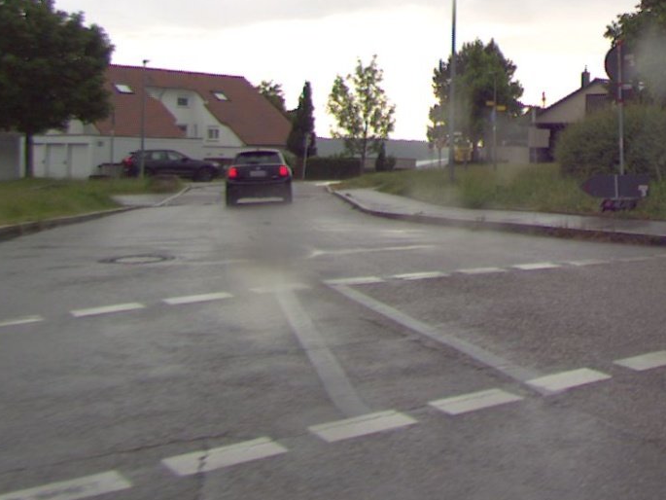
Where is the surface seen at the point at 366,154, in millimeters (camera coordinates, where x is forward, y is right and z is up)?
(75424, 2642, 7085)

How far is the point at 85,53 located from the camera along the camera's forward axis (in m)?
38.9

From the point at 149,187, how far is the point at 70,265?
27.6m

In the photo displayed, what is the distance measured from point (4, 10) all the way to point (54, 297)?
31.1 metres

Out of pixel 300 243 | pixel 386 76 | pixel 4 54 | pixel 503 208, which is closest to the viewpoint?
pixel 300 243

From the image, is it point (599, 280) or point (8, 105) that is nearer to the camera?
point (599, 280)

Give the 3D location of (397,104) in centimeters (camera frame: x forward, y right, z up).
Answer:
(7404, 489, 1061)

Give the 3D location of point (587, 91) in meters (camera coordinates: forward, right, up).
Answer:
(66.45, 17.98, 10.64)

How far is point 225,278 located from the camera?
29.2 ft

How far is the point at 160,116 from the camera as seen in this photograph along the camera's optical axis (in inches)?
3061

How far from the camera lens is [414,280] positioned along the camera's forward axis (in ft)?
28.3

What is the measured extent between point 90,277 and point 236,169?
17.1 meters

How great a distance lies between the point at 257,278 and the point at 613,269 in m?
3.42

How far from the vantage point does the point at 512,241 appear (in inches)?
459

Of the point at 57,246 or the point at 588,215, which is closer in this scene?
the point at 57,246

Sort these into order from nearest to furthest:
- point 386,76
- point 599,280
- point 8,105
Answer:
point 599,280 → point 8,105 → point 386,76

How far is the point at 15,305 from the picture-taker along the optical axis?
26.2 feet

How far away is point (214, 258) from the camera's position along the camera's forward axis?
10.1 meters

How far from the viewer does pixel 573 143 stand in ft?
70.3

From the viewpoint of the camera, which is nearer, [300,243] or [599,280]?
[599,280]

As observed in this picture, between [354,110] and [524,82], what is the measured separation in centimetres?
1918

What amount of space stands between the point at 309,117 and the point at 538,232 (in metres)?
46.7

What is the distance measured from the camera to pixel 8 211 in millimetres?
15831
